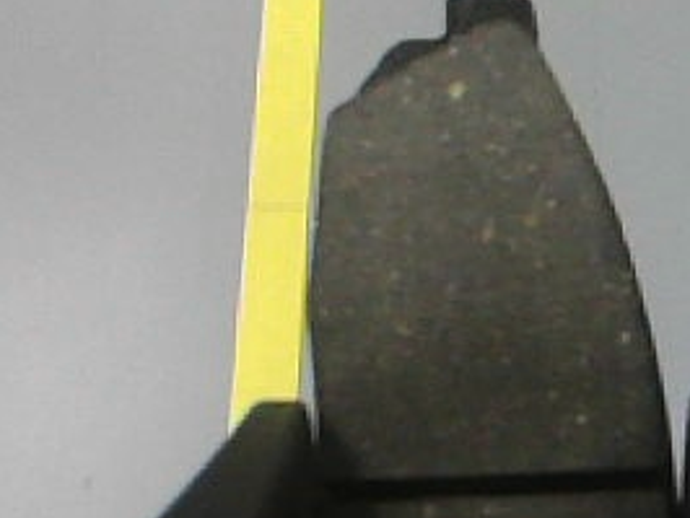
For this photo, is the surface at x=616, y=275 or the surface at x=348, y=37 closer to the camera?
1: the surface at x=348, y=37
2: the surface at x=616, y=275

2

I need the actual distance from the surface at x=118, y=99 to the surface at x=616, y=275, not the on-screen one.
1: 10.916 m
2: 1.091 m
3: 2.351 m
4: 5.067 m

2

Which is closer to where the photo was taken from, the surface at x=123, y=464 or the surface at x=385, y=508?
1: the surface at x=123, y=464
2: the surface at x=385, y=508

2

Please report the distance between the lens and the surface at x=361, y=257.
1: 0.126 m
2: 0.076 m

1

